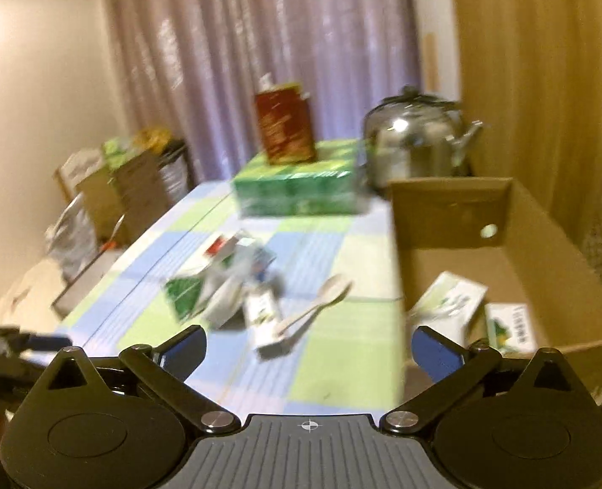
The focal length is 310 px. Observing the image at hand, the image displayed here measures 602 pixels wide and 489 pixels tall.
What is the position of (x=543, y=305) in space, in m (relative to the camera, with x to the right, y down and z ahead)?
(0.317, 0.078, 0.319)

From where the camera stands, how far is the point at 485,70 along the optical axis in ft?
1.858

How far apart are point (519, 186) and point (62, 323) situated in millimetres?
836

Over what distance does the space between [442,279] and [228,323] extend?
307mm

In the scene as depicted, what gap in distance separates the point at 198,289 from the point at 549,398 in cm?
47.0

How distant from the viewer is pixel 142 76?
1625mm

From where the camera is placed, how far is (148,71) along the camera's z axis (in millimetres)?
1594

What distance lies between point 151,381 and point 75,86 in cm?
222.8

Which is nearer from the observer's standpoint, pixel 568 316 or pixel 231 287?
pixel 568 316

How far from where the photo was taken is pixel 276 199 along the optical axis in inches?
25.98

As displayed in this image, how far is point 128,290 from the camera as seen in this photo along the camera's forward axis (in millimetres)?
541

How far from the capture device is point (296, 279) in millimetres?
500

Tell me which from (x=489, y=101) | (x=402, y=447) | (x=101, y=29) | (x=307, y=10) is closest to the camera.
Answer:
(x=402, y=447)

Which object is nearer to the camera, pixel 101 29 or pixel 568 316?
pixel 568 316

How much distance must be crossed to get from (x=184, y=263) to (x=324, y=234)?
27.8cm

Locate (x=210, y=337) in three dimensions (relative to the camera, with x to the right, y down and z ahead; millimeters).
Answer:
(-128, 130, 417)

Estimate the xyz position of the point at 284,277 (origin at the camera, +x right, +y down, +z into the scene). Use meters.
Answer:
(-0.027, 0.053, 0.510)

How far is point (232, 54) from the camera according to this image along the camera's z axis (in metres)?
1.398

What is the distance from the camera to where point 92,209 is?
1.212 metres

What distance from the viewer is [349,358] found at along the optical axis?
1.168ft

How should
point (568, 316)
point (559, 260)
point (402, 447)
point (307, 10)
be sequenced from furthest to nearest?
point (307, 10) → point (559, 260) → point (568, 316) → point (402, 447)

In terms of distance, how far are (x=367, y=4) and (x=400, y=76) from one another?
0.400 metres

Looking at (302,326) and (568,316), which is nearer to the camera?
(568,316)
